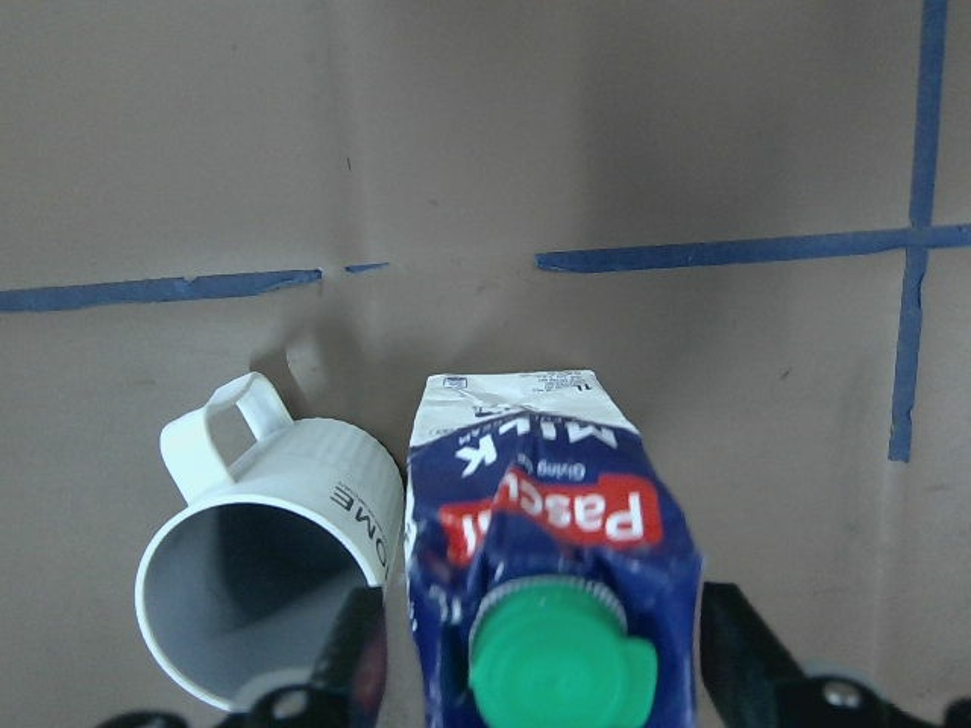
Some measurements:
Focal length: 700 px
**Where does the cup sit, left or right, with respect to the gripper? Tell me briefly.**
Left for the cup.

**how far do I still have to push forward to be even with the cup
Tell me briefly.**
Approximately 13.1 centimetres.

